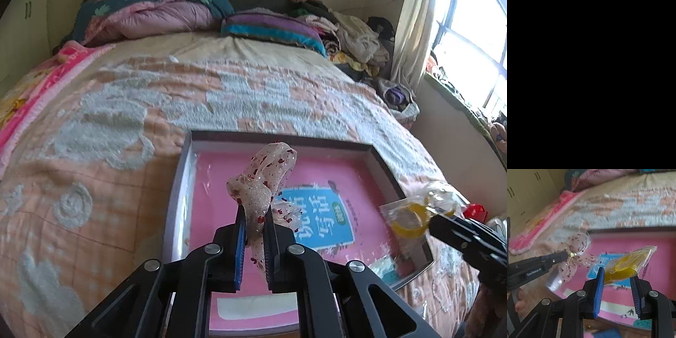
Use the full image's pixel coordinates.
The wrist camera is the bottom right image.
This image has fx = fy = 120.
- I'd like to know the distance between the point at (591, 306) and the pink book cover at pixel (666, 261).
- about 205 millimetres
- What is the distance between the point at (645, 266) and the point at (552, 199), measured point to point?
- about 2936 millimetres
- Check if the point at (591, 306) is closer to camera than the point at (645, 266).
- yep
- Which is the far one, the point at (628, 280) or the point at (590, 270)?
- the point at (590, 270)
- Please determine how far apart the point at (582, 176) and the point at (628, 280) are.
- about 1244 millimetres
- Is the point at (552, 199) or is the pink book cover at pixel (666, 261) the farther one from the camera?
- the point at (552, 199)
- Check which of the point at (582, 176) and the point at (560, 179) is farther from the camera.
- the point at (560, 179)
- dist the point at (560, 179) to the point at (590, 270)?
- about 2829 millimetres
